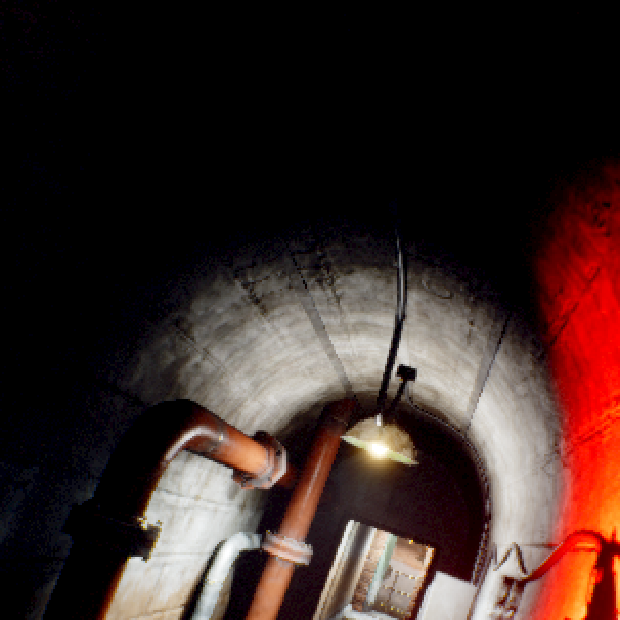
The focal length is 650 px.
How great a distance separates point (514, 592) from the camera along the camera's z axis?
3.32m

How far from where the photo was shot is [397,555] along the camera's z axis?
2003cm

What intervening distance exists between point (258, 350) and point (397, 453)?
94cm

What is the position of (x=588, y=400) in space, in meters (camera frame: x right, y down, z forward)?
(0.78, 0.26, 1.77)

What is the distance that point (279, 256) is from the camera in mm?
2538

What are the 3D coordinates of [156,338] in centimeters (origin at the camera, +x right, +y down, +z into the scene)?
(-57, 13, 256)

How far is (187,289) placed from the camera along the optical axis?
2500mm

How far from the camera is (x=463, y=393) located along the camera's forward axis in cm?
362

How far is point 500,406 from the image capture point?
3047 mm

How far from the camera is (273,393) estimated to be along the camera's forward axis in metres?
3.92

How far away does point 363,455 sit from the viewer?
23.4ft

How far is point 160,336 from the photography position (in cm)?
257

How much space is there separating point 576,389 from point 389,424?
1798mm

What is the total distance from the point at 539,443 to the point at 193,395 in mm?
1565

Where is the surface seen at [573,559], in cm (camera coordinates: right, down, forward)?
(76, 71, 172)
